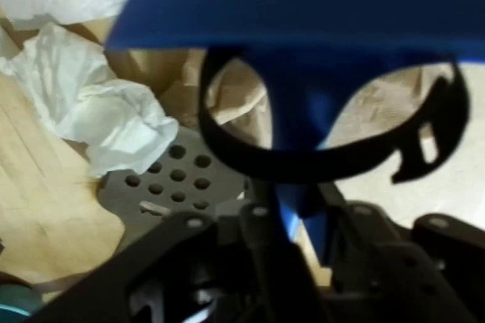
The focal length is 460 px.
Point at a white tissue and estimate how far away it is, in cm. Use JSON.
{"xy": [98, 109], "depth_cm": 23.5}
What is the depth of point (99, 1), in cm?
22.2
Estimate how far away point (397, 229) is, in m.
0.125
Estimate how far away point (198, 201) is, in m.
0.317
